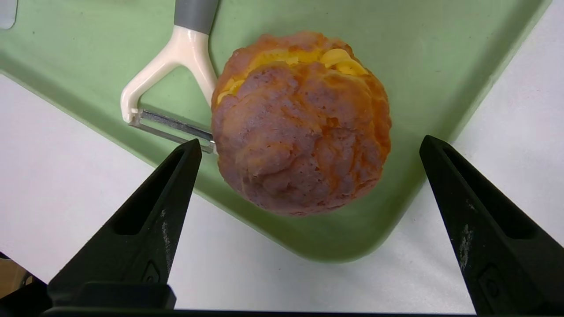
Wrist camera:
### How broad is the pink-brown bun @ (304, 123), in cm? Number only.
6.8

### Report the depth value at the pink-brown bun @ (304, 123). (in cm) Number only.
9.3

